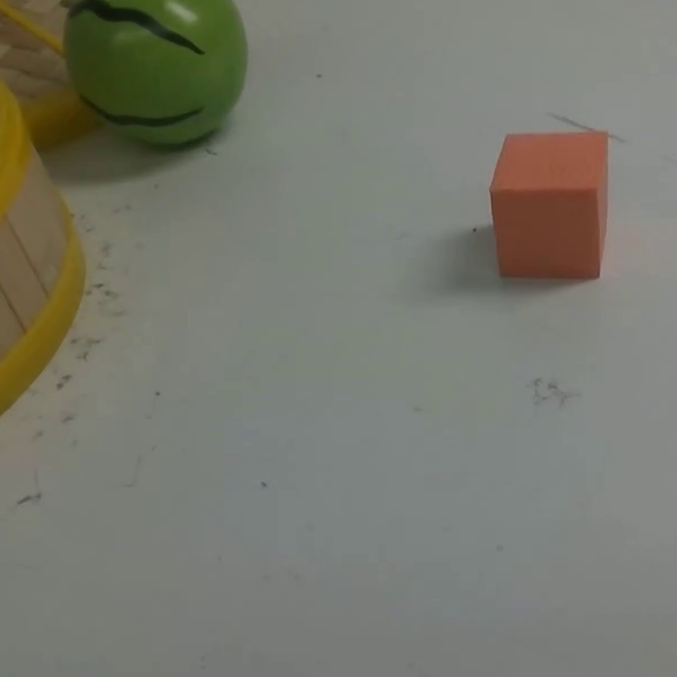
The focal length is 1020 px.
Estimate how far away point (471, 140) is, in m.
0.417
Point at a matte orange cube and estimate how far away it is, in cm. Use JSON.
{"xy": [553, 171], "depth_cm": 32.7}
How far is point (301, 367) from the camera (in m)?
0.336
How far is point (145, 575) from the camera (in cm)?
28.4
